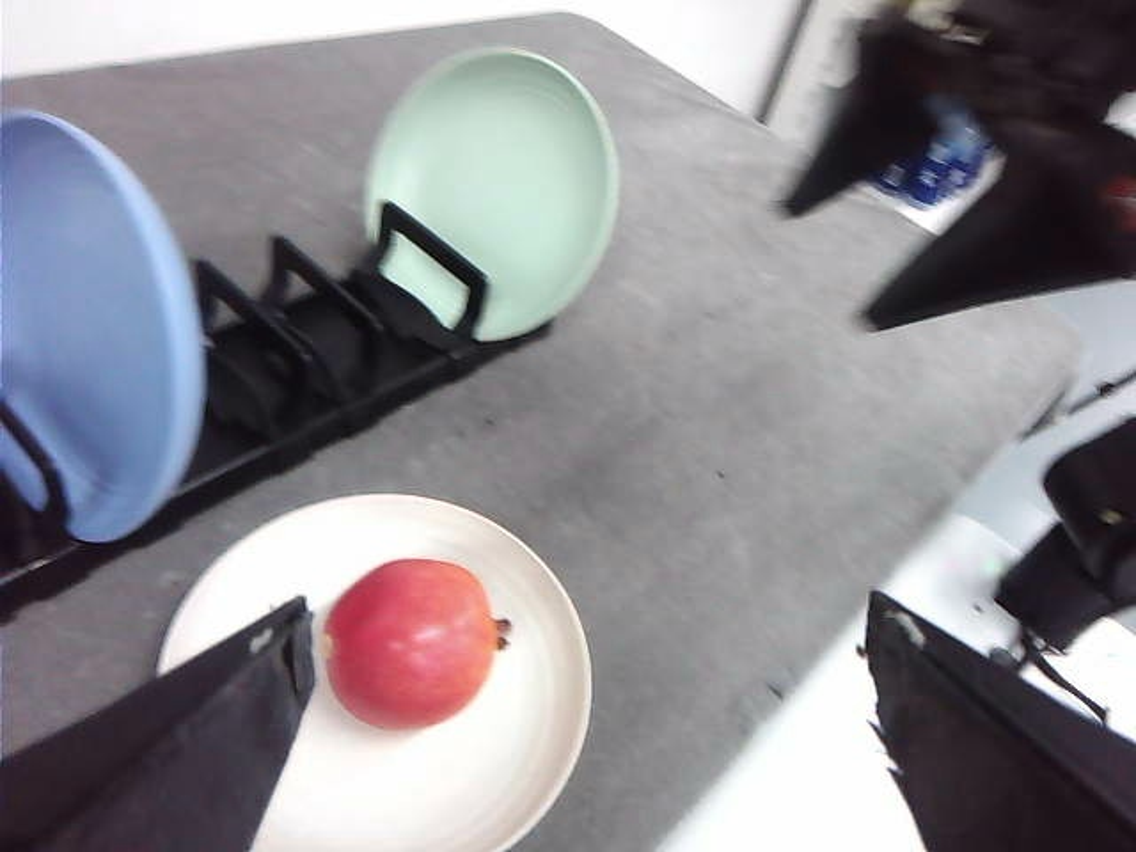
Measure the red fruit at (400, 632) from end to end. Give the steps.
True size ≈ 7.5 cm
Edges: (353, 585), (467, 699)
Size in the image = √((467 − 353)² + (699 − 585)²) = 161 px
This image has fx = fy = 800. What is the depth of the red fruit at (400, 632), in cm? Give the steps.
Distance = focal length × true size / size in the image = 800 × 7.5 / 161 = 37.3 cm
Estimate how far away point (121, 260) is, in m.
0.37
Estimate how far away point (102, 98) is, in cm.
70.5
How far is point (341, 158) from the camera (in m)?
0.74
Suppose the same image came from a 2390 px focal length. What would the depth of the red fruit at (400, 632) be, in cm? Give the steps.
Distance = focal length × true size / size in the image = 2390 × 7.5 / 161 = 111.3 cm
